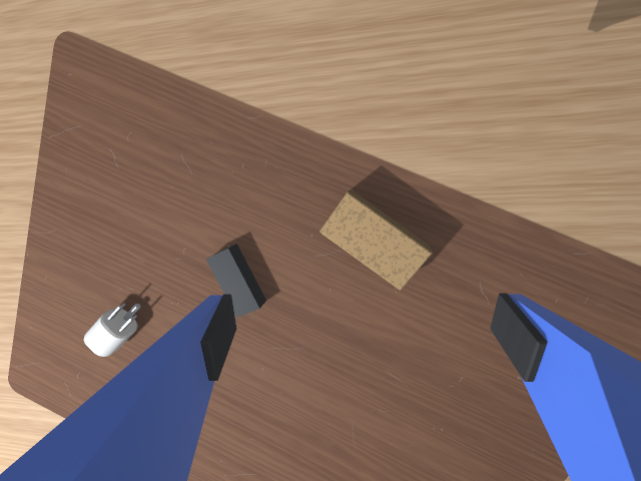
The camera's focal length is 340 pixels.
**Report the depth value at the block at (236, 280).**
The depth is 242 mm.

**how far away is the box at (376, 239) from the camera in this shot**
Roughly 209 mm from the viewpoint.

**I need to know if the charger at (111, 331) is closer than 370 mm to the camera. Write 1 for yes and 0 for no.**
1

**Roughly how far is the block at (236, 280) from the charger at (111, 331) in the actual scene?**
Straight line: 111 mm.

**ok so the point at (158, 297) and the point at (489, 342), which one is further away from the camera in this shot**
The point at (158, 297) is further.

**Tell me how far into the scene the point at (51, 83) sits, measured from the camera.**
Close to 251 mm.

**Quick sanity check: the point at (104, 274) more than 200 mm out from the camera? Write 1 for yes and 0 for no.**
1

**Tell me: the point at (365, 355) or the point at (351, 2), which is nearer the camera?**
Going with the point at (351, 2).

